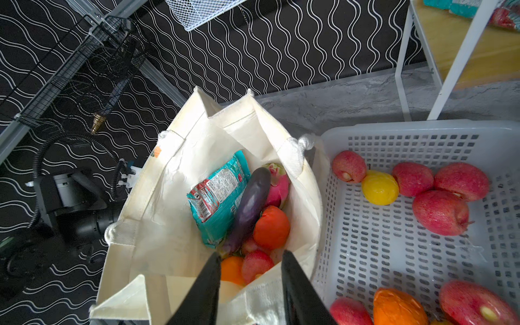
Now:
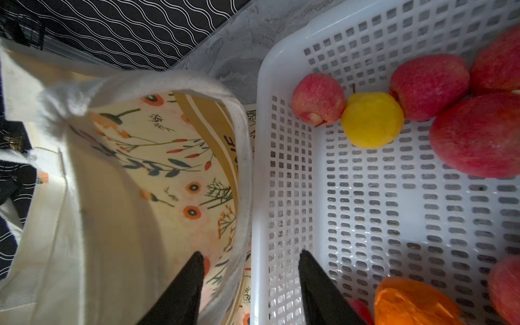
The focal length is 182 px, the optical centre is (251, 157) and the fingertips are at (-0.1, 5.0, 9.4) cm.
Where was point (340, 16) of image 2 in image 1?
[374, 129]
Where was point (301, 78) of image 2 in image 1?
[341, 151]
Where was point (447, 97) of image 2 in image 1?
[422, 187]
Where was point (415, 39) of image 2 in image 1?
[408, 152]
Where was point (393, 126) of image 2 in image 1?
[393, 194]
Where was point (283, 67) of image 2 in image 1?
[334, 142]
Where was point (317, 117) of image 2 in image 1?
[347, 176]
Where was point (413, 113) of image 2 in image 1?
[404, 190]
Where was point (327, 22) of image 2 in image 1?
[366, 128]
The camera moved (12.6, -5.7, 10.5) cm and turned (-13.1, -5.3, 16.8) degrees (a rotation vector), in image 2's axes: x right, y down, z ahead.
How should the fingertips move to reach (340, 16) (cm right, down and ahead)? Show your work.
Same point in image 1: (374, 129)
Lens distortion: small
Corrected for the turn = (374, 129) rotated by (13.1, 5.3, -16.8) degrees = (391, 36)
Parallax in x = 391 − 340 = 51 px
Pixels from centre = 391 − 251 = 140 px
Depth = (focal length × move right − pixels from centre × move ahead) ÷ parallax = (182 × 12.6 − 140 × 10.5) ÷ 51 = (2293.2 − 1470) ÷ 51 = 823.2 ÷ 51 = 16.1 cm
Right of the camera ≈ 7.9 cm
Down from the camera ≈ -11.7 cm
From the fingertips = (right, down, depth) − fingertips = (7.9, -11.7, 16.1) − (-0.1, 5.0, 9.4) = (8.0, -16.7, 6.7) cm
Between the fingers? no
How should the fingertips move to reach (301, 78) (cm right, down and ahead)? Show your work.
Same point in image 1: (341, 151)
Lens distortion: small
Corrected for the turn = (341, 151) rotated by (13.1, 5.3, -16.8) degrees = (356, 76)
Parallax in x = 356 − 301 = 55 px
Pixels from centre = 356 − 251 = 105 px
Depth = (focal length × move right − pixels from centre × move ahead) ÷ parallax = (182 × 12.6 − 105 × 10.5) ÷ 55 = (2293.2 − 1102.5) ÷ 55 = 1190.7 ÷ 55 = 21.6 cm
Right of the camera ≈ 6.0 cm
Down from the camera ≈ -8.8 cm
From the fingertips = (right, down, depth) − fingertips = (6.0, -8.8, 21.6) − (-0.1, 5.0, 9.4) = (6.1, -13.8, 12.2) cm
Between the fingers? no
